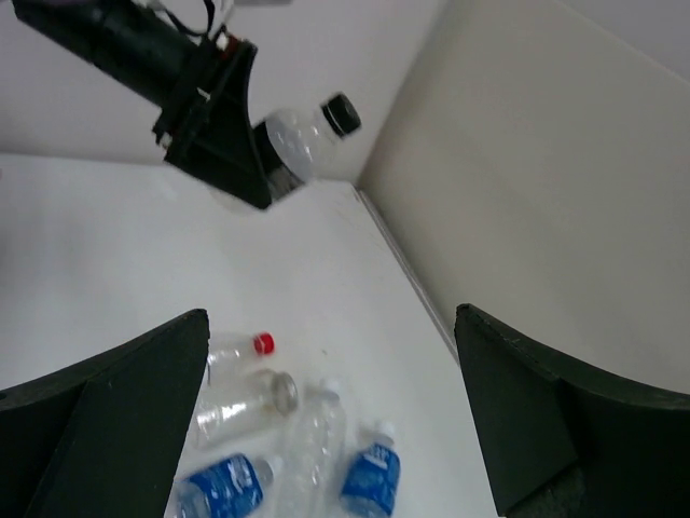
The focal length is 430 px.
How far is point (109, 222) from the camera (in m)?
0.66
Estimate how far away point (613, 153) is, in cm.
60.2
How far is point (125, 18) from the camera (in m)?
0.27
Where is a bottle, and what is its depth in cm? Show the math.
Pixel: (370, 488)
Edge pixels: (351, 465), (399, 474)
Size in pixels = sqrt((399 - 351)^2 + (474 - 465)^2) = 49 px
Physical size: about 6.0 cm
Depth = focal length * physical size / size in pixels = 430 * 6.0 / 49 = 52.7 cm
